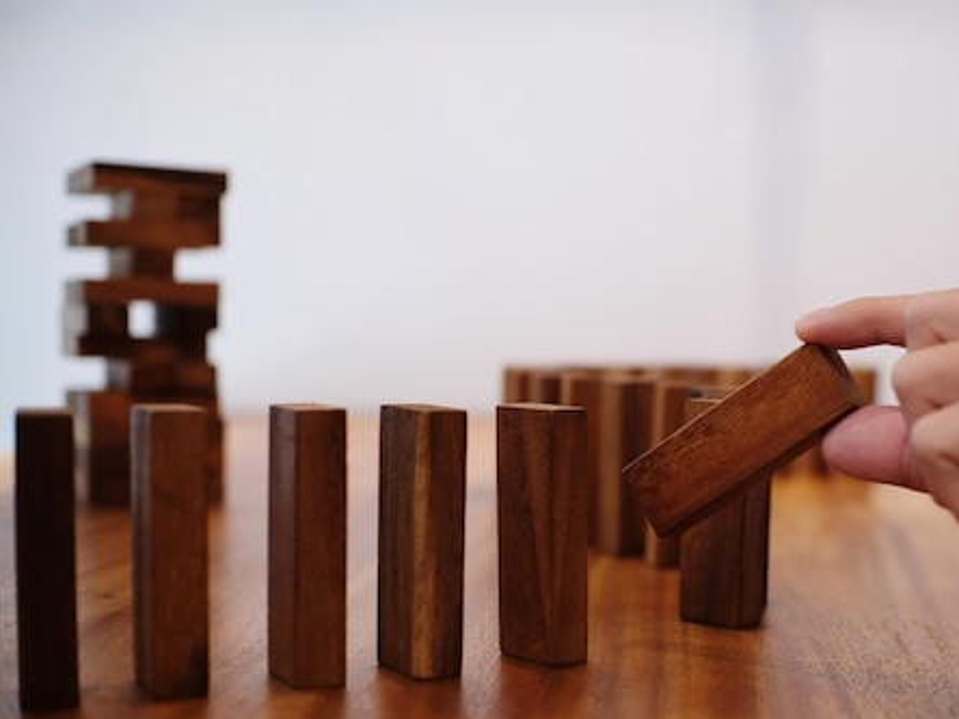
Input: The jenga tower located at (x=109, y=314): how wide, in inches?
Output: 2.7
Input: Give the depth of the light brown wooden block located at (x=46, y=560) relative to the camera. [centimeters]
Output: 54.9
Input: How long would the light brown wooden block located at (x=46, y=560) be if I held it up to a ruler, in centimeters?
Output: 7.7
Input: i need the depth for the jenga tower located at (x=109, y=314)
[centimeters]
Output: 99.0
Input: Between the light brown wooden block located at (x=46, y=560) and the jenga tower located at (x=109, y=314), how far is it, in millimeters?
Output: 462
